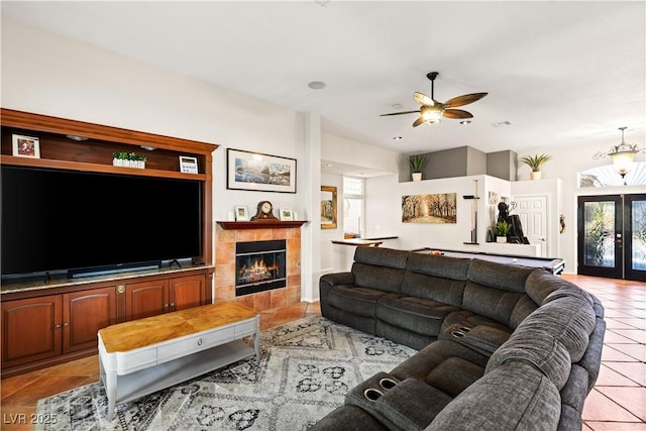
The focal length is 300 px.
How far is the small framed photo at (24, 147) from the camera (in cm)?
277.1
